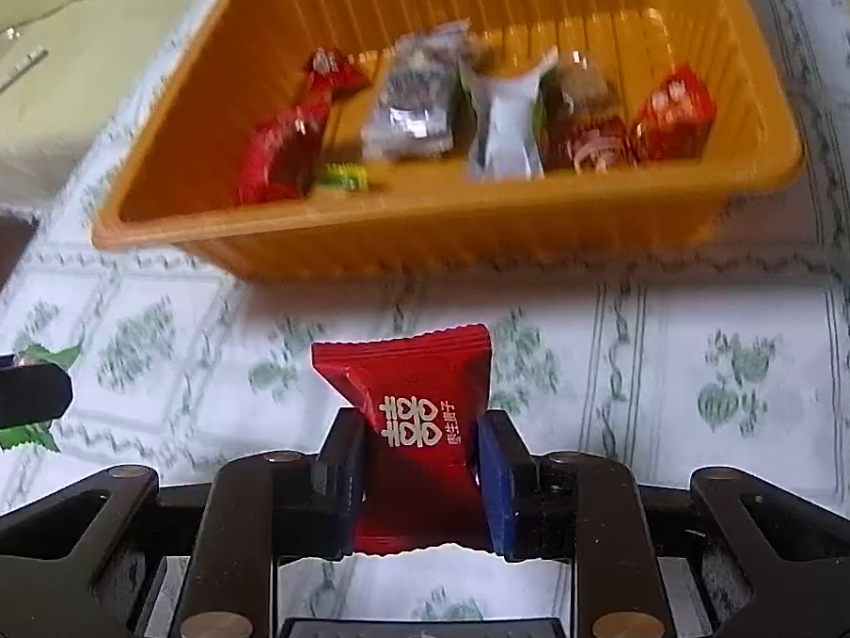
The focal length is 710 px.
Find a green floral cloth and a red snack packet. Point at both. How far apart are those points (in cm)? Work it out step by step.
Green floral cloth: pixel (780, 348), depth ≈ 22.3 cm
Red snack packet: pixel (420, 390), depth ≈ 13.2 cm
Gap in the image plane ≈ 12.7 cm
Depth gap = 22.3 − 13.2 = 9.1 cm
Distance = √(gap in the image plane² + depth gap²) = √(12.7² + 9.1²) = 15.6 cm
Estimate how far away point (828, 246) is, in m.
0.242
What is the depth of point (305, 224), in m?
0.240
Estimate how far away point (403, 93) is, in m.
0.334
